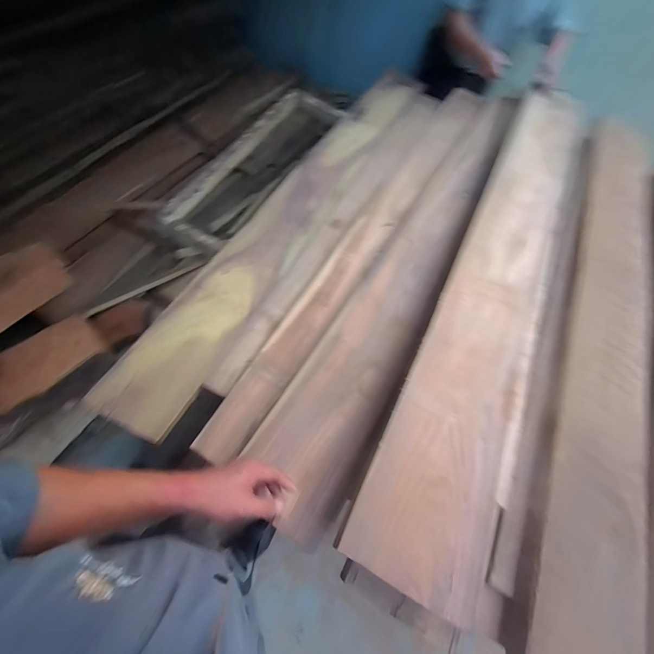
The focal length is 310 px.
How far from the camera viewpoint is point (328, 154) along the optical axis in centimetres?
128.0

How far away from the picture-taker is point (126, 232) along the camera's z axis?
145.8cm

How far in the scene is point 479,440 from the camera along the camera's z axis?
62.9 cm

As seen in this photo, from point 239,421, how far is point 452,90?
6.386ft

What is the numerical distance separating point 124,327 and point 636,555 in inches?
73.34

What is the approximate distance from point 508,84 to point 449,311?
4.929ft

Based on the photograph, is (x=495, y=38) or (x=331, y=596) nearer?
(x=331, y=596)

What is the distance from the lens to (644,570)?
2.044 ft

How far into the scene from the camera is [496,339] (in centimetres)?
73.6

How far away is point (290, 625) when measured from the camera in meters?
1.206

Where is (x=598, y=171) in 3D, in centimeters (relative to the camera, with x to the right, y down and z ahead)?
(104.7, -59.8, 120.3)

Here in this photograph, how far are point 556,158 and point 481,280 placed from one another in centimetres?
80.8

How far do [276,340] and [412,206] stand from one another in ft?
2.330

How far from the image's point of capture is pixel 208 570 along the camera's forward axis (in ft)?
1.189

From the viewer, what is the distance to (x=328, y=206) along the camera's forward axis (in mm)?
1154

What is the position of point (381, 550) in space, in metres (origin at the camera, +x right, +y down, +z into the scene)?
(0.091, 0.373, 0.521)

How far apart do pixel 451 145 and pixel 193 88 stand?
6.338ft

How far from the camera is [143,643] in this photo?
0.224 metres

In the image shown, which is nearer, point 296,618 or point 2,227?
point 296,618

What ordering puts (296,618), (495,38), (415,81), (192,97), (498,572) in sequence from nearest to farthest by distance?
1. (498,572)
2. (296,618)
3. (495,38)
4. (415,81)
5. (192,97)

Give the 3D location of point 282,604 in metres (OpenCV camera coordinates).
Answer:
(-0.175, 1.087, 1.222)

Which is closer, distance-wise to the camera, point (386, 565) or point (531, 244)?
point (386, 565)

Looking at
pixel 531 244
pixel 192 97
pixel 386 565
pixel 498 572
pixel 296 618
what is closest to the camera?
pixel 386 565
